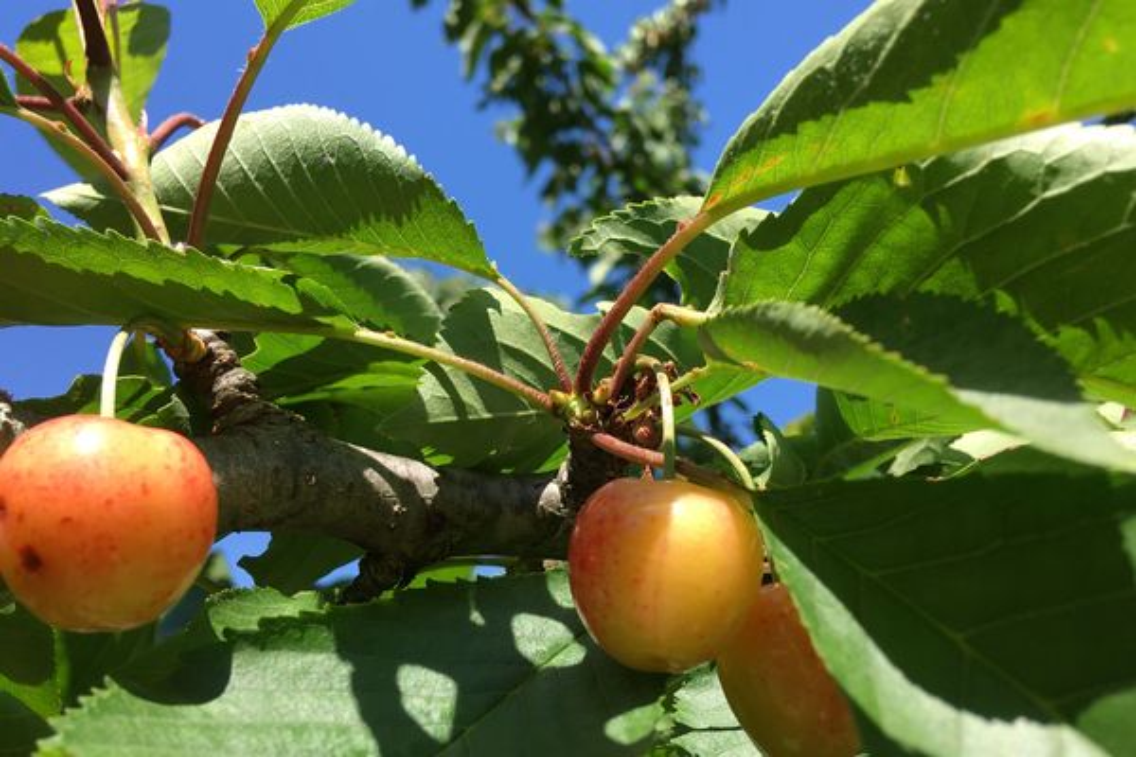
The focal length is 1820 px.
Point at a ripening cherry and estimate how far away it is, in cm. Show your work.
Location: (663, 570)
Edges: (608, 653), (718, 491)
Size in the image = √((718 − 608)² + (653 − 491)²) = 196 px
Physical size ≈ 2.1 cm
Depth = focal length × physical size ÷ size in the image = 1820 × 2.1 ÷ 196 = 19.5 cm
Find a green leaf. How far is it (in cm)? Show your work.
Location: (303, 193)
Edges: (50, 193), (459, 209)
Size in the image = √((459 − 50)² + (209 − 193)²) = 409 px
Physical size ≈ 5.5 cm
Depth = focal length × physical size ÷ size in the image = 1820 × 5.5 ÷ 409 = 24.5 cm
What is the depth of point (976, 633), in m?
0.18
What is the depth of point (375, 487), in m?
0.23
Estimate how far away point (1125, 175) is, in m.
0.20
